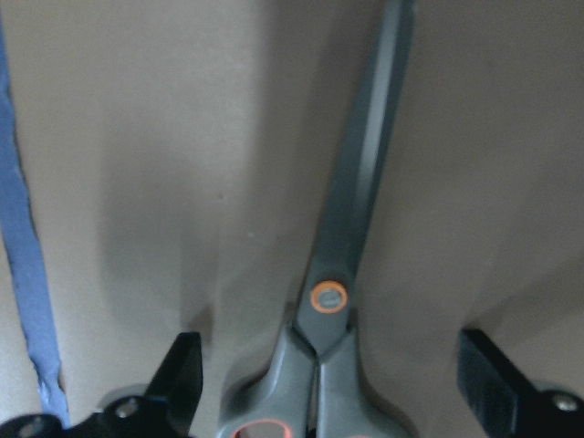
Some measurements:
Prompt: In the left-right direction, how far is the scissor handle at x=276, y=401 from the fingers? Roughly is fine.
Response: Left: 2cm.

